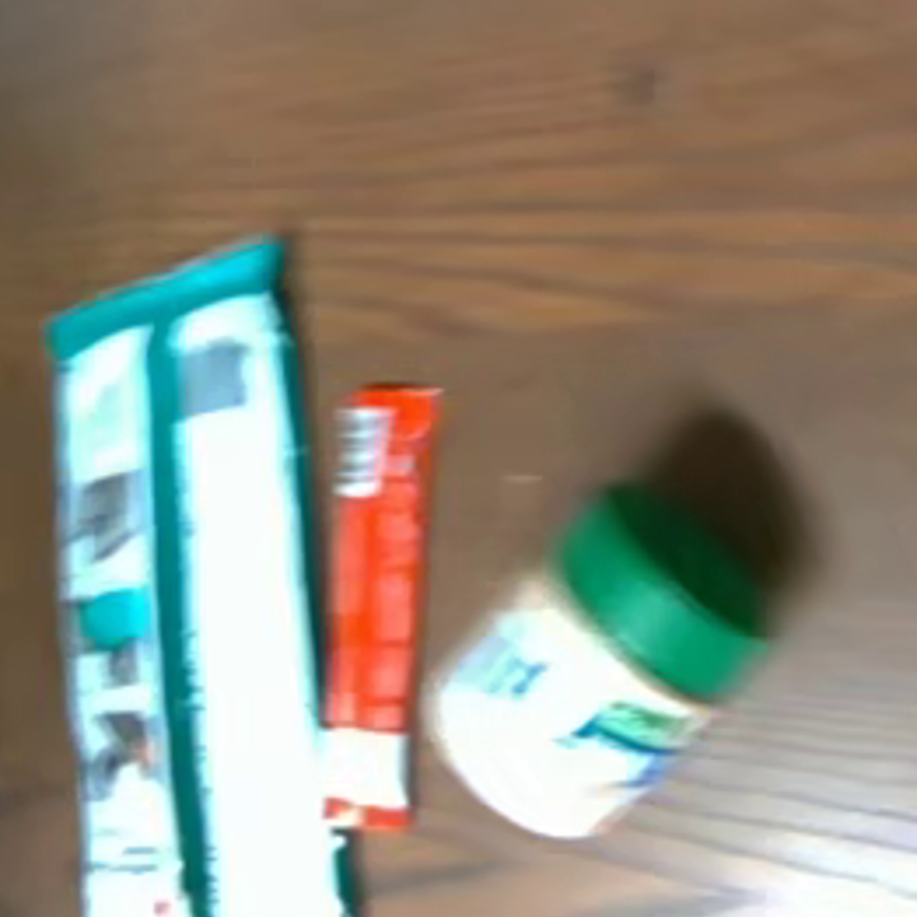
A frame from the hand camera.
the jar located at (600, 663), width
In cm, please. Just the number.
6.5
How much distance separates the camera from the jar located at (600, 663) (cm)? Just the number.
31.0
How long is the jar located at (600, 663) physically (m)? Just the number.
0.100
